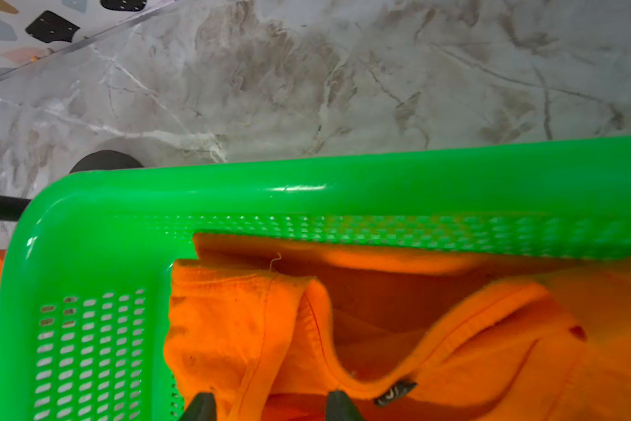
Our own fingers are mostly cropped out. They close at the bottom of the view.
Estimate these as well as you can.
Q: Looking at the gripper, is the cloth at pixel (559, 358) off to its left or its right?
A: right
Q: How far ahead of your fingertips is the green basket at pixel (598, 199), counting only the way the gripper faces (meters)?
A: approx. 0.015 meters
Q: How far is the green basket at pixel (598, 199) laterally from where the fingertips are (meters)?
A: right by 0.087 meters
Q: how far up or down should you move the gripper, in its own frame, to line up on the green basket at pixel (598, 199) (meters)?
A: up by 0.059 meters
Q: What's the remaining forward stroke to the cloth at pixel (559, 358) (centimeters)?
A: approx. 2.4 centimeters
